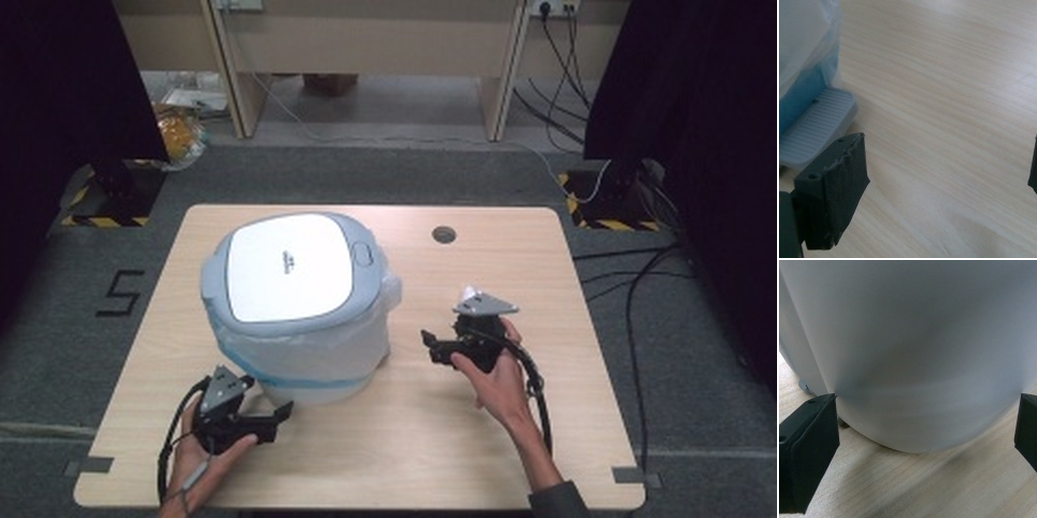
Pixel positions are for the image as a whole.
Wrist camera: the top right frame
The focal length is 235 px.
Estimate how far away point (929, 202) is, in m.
0.158
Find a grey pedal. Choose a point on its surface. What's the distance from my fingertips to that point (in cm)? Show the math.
Where the fingertips would meet: pixel (945, 142), depth ≈ 11.2 cm
Grey pedal: pixel (809, 131), depth ≈ 16.4 cm
Forward = object depth - fingertip depth = 16.4 - 11.2 = 5.2 cm
Right of the fingertips ≈ -9.1 cm
Down from the fingertips ≈ -0.4 cm
Straight-line distance = sqrt(forward^2 + right^2 + down^2) = sqrt(5.2^2 + (-9.1)^2 + (-0.4)^2) = 10.5 cm
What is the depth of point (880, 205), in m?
0.158
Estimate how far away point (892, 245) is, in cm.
14.3
